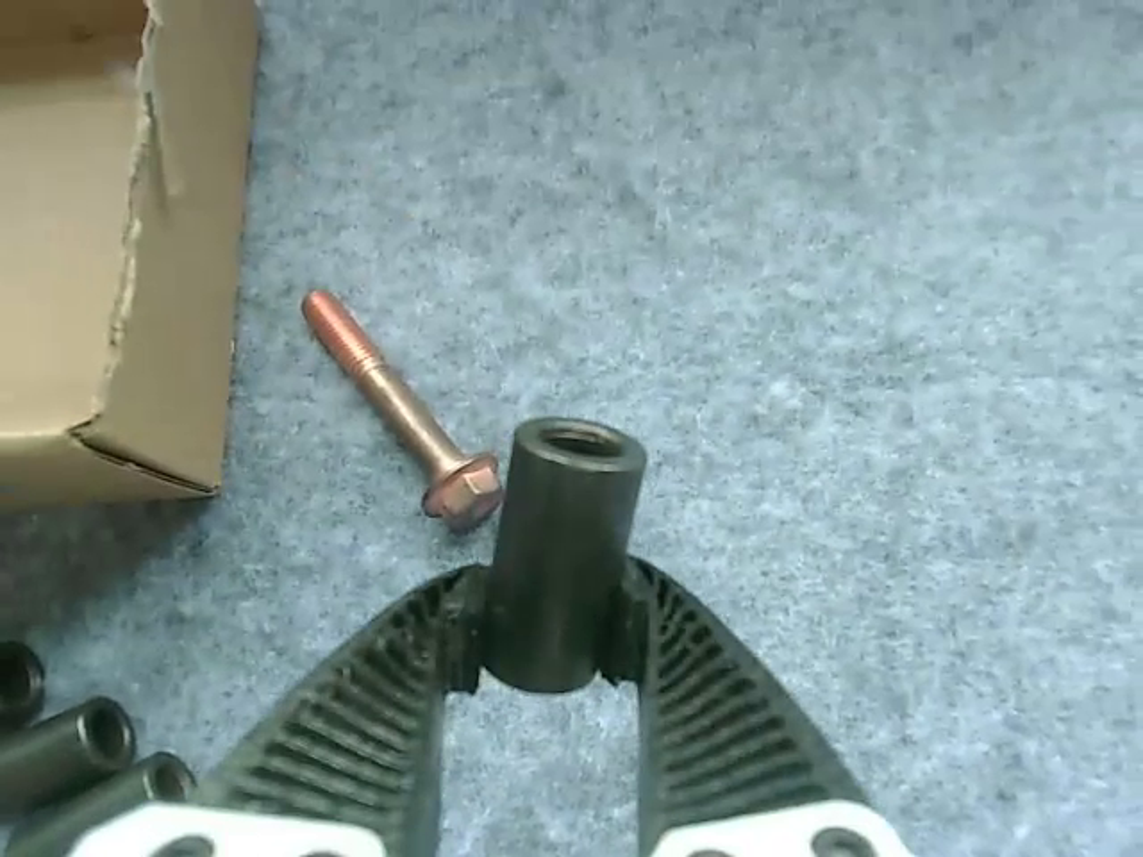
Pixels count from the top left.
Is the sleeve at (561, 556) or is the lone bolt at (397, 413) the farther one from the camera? the lone bolt
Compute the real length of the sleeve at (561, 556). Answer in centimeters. 3.9 cm
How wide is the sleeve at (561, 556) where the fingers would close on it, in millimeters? 19 mm
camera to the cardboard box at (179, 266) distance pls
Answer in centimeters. 18.4 cm
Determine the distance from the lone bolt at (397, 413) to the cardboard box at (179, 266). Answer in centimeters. 5.8 cm
